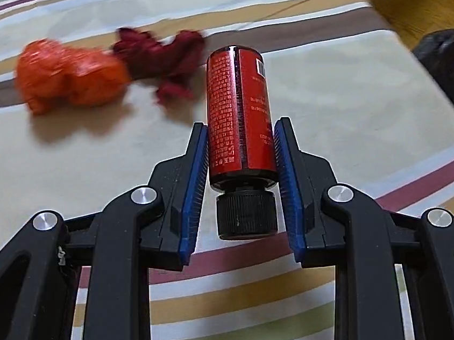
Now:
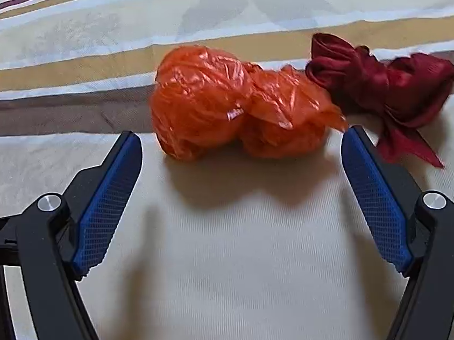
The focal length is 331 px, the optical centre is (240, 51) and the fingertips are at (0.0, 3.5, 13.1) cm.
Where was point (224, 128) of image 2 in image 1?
[52, 81]
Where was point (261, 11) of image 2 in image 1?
[101, 21]
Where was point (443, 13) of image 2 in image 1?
[236, 6]
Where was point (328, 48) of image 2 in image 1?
[125, 36]
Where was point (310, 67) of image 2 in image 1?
[113, 48]
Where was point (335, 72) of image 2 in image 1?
[127, 49]
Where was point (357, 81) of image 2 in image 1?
[140, 53]
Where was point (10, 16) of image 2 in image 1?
out of view
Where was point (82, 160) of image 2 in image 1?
out of view
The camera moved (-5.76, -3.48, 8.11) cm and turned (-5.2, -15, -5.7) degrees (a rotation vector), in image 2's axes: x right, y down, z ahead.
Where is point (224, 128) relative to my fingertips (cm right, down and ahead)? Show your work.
Same point in image 1: (52, 81)
Lens distortion: large, but it has little effect on this depth
With the camera's turn undone = (52, 81) rotated by (5.2, 15, 5.7) degrees = (154, 36)
Disparity in y = 36 - 128 = -92 px
Pixels from centre = 36 - 51 = -15 px
Depth = (focal length * move down - pixels from centre * move ahead) / disparity = (331 * (-3.48) - (-15) * 8.11) / (-92) = (-1151.88 - (-121.65)) / (-92) = -1030.23 / (-92) = 11.2 cm
Right of the camera = (x - centre x) * depth / focal length = (224 - 240) * 11.2 / 331 = -0.5 cm
Down from the camera = (y - centre y) * depth / focal length = (128 - 51) * 11.2 / 331 = 2.6 cm
From the fingertips = (right, down, depth) - fingertips = (-0.5, 2.6, 11.2) - (0.0, 3.5, 13.1) = (-0.5, -0.9, -1.9) cm
Between the fingers? maybe
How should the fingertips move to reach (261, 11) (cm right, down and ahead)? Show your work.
Same point in image 1: (101, 21)
Lens distortion: too large to triangulate
Depth by eye: about 20.5 cm
Right of the camera = (x - centre x) * depth / focal length = (261 - 240) * 20.5 / 331 = 1.3 cm
Down from the camera = (y - centre y) * depth / focal length = (11 - 51) * 20.5 / 331 = -2.5 cm
From the fingertips = (right, down, depth) - fingertips = (1.3, -2.5, 20.5) - (0.0, 3.5, 13.1) = (1.3, -6.0, 7.4) cm
Between the fingers? no
